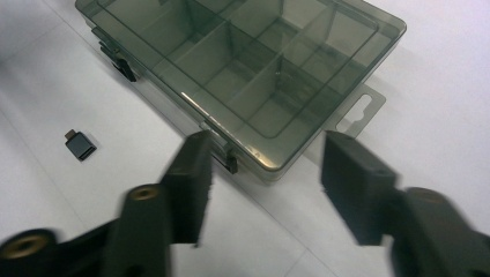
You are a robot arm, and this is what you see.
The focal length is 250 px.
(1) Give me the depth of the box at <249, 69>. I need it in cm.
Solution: I'd say 20.6 cm.
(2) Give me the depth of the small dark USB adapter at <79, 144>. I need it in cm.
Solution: I'd say 18.7 cm.
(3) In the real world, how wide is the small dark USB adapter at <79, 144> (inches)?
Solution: Maybe 0.6 in.
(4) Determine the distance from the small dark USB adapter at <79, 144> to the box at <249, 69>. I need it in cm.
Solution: My estimate is 14.3 cm.
